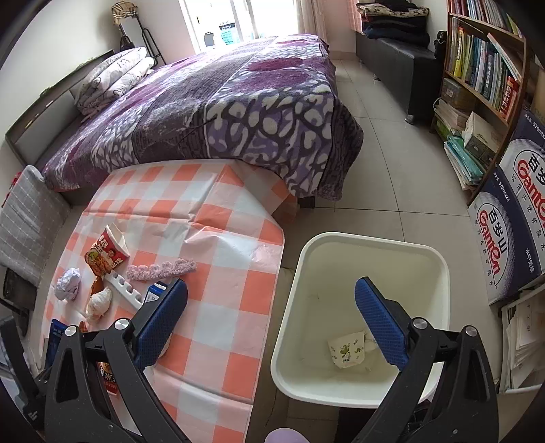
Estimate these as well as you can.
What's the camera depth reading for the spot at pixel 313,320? about 43.1 cm
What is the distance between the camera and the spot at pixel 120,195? about 42.2 cm
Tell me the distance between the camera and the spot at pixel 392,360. about 6.1 cm
